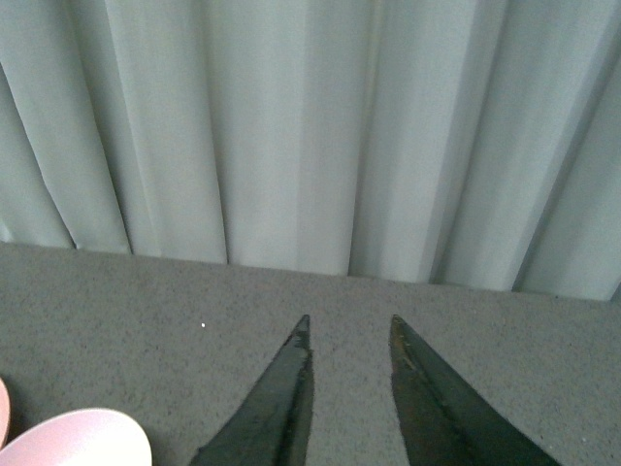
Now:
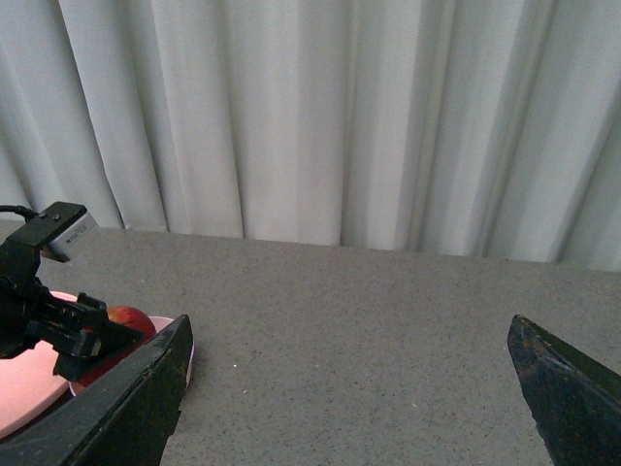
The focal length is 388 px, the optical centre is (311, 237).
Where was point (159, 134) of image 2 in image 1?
[115, 130]
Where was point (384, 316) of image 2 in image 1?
hidden
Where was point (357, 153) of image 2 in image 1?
[376, 162]
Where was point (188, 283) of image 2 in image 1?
[152, 334]
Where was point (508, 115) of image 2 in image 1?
[581, 117]
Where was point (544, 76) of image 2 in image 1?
out of view
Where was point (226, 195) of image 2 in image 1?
[205, 212]
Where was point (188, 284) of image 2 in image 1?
[152, 336]
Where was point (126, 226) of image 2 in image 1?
[77, 246]
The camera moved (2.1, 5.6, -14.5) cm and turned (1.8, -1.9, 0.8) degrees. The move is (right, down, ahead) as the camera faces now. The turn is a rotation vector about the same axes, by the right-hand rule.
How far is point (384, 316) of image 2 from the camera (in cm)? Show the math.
In image 1: hidden, so can't triangulate
Depth ≈ 52.1 cm
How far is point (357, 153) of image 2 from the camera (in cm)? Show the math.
In image 1: (376, 162)
Lens distortion: small
Without the rotation = (376, 162) rotated by (-1.8, 1.9, -0.8) degrees = (388, 173)
Disparity in x = 388 - 357 = 31 px
Pixels from centre = 388 - 311 = 77 px
Depth = (focal length · move right - pixels from centre · move ahead) / disparity = (388 · 2.1 - 77 · (-14.5)) / 31 = (814.8 - (-1116.5)) / 31 = 1931.3 / 31 = 62.3 cm
